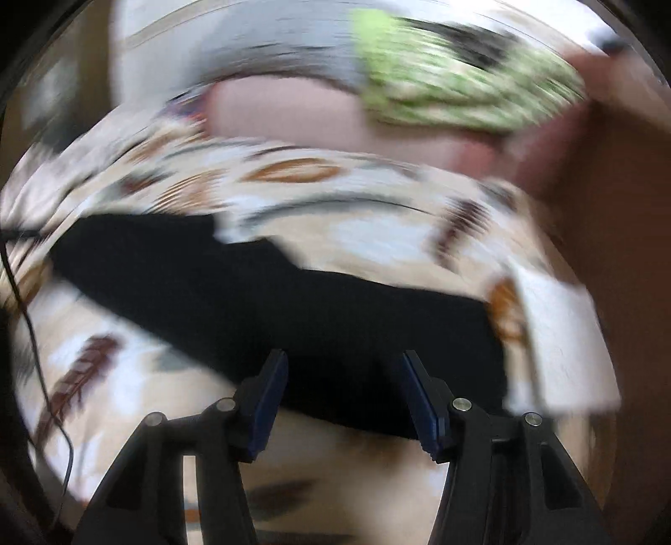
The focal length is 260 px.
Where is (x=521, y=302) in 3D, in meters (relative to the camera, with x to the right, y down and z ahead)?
(0.209, 0.015, 0.249)

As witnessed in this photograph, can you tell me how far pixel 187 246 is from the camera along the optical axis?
0.760ft

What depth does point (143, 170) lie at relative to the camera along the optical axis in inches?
14.91

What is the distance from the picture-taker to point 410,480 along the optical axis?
142 millimetres

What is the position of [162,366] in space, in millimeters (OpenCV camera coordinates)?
(-152, 66, 173)

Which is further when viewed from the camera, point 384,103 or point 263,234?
point 384,103

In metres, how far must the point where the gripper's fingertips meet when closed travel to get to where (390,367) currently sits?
0.07

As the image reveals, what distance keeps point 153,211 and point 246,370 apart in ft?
1.02

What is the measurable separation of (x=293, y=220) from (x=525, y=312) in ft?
0.98

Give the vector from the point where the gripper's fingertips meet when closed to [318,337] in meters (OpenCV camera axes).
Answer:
(-0.019, -0.001, 0.061)

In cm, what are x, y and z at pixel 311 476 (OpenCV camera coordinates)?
(-2.1, 12.6, 14.0)

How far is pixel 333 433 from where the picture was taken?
0.16m

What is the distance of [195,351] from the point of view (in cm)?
18.1

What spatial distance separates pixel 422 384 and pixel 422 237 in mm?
249

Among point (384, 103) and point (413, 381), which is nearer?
point (413, 381)

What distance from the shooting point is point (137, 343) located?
180 millimetres

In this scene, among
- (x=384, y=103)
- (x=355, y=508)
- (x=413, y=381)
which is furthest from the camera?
(x=384, y=103)

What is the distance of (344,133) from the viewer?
0.50m

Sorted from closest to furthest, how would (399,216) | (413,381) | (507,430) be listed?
(507,430) < (413,381) < (399,216)

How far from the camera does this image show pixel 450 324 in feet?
0.68

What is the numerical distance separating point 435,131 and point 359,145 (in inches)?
6.66

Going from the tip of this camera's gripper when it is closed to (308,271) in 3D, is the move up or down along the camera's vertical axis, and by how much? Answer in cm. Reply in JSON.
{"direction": "up", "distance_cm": 5.3}

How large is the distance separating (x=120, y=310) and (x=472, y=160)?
661 mm

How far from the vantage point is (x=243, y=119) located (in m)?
0.52

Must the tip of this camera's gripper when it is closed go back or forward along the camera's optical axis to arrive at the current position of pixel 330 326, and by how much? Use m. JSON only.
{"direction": "forward", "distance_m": 0.066}

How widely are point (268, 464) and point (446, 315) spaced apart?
187 millimetres
